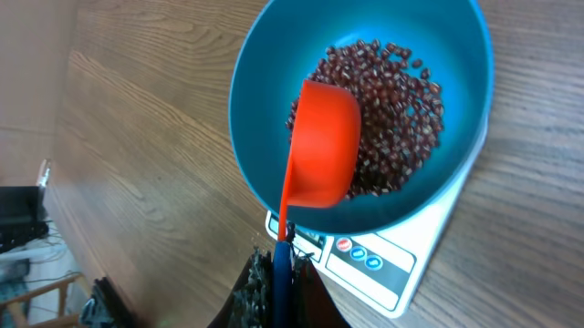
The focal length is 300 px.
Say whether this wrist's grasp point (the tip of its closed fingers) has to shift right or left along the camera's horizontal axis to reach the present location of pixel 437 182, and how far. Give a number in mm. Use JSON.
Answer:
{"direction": "right", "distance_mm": 82}

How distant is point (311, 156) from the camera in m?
0.144

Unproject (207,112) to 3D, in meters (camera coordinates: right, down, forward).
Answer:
(-0.110, -0.068, 0.399)

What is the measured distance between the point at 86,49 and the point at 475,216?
0.788 m

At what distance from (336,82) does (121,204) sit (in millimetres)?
479

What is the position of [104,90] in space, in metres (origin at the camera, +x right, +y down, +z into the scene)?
(-0.373, -0.145, 0.592)

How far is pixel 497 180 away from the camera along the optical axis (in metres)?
0.209

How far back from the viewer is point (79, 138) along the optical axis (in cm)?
65.9

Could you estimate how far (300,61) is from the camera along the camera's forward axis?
0.244m

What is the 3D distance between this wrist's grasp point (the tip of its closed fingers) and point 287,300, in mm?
22

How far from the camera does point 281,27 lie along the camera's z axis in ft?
0.714

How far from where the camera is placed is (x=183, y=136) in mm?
428

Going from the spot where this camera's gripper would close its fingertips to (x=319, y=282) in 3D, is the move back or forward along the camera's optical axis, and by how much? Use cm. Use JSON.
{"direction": "back", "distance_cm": 2.1}

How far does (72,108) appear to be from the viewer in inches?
27.16

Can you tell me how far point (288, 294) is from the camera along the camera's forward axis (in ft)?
0.243

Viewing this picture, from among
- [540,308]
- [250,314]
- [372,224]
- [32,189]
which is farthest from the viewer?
[32,189]

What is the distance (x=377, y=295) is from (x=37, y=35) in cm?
87.6

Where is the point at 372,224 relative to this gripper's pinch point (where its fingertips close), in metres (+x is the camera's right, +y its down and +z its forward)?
(0.048, 0.001, 0.077)

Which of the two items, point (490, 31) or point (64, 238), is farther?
point (64, 238)

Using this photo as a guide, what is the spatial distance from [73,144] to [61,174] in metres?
0.101

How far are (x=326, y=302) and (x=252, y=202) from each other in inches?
11.33

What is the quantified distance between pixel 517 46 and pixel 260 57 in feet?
0.599

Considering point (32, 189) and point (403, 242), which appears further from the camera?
point (32, 189)

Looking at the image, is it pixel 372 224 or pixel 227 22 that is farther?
pixel 227 22

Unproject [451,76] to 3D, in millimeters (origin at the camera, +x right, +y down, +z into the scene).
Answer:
(102, -54, 186)

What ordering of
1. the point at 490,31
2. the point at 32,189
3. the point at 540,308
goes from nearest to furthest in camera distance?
the point at 540,308, the point at 490,31, the point at 32,189

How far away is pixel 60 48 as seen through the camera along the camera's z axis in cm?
71.2
